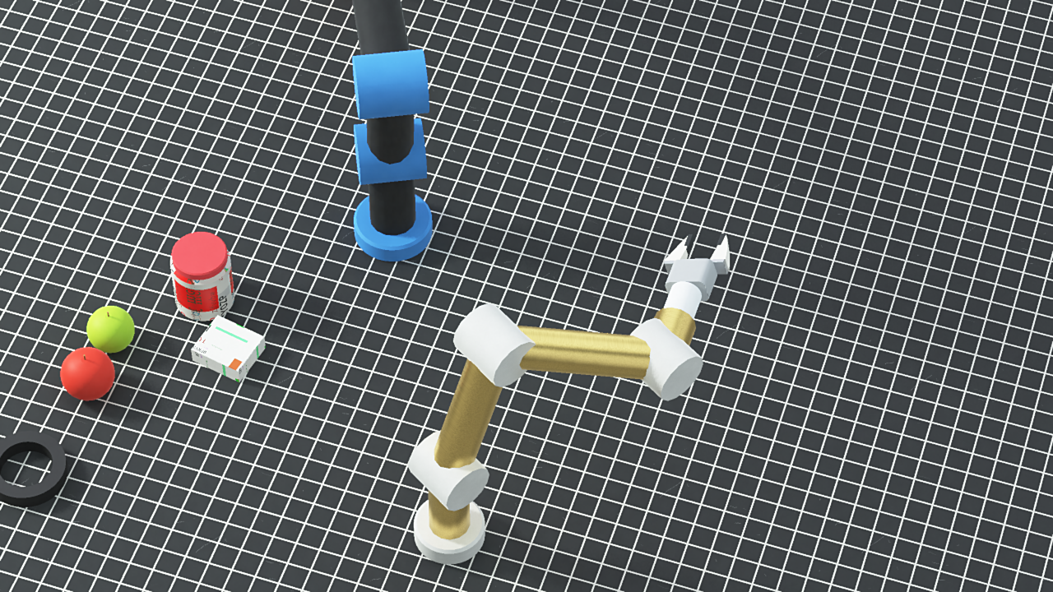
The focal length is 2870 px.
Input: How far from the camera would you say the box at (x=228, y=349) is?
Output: 4.13 m
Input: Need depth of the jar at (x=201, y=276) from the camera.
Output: 4.11 m
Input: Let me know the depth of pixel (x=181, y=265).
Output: 4.12 m
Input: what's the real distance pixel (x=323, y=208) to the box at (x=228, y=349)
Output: 0.31 m
